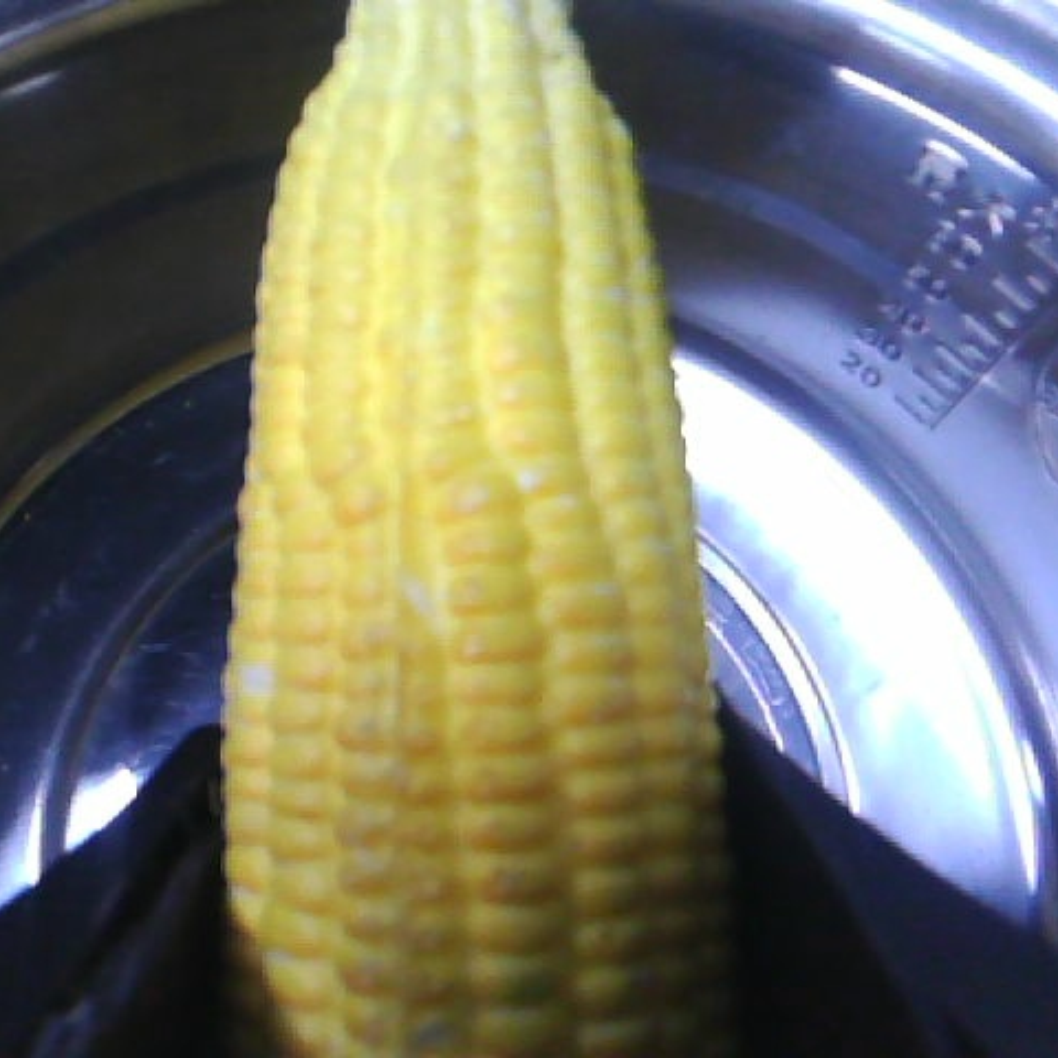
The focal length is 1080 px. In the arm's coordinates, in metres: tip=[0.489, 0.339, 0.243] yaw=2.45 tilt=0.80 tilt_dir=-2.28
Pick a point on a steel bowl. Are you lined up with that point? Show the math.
Steel bowl: at (915, 574)
Where the gripper would land if lowered straight down: (474, 801)
Gap right in the image ≈ 0.071 m
Gap up in the image ≈ 0.041 m
Image right, in the arm's axes = (cos(yaw), sin(yaw)) = (cos(2.45), sin(2.45)) = (-0.770, 0.638)
Image up, in the arm's axes = (-sin(yaw), cos(yaw)) = (-0.638, -0.770)
Move = gap right * image right + gap up * image up = 0.071 * (-0.770, 0.638) + 0.041 * (-0.638, -0.770) = (-0.081, 0.014) m
New position = tip + move = (0.489, 0.339) + (-0.081, 0.014) = (0.408, 0.353) m
Distance to move = sqrt((-0.081)^2 + 0.014^2) = 0.082 m
Lined up (within 0.02 m)? 0.082 >= 0.02, so no
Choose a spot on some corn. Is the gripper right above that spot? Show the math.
Corn: at (466, 596)
Where the gripper would land if lowered straight down: (474, 801)
Gap right in the image ≈ -0.001 m
Gap up in the image ≈ 0.009 m
Image right, in the arm's axes = (cos(yaw), sin(yaw)) = (cos(2.45), sin(2.45)) = (-0.770, 0.638)
Image up, in the arm's axes = (-sin(yaw), cos(yaw)) = (-0.638, -0.770)
Move = gap right * image right + gap up * image up = -0.001 * (-0.770, 0.638) + 0.009 * (-0.638, -0.770) = (-0.005, -0.008) m
New position = tip + move = (0.489, 0.339) + (-0.005, -0.008) = (0.484, 0.331) m
Distance to move = sqrt((-0.005)^2 + (-0.008)^2) = 0.009 m
Lined up (within 0.02 m)? 0.009 < 0.02, so yes
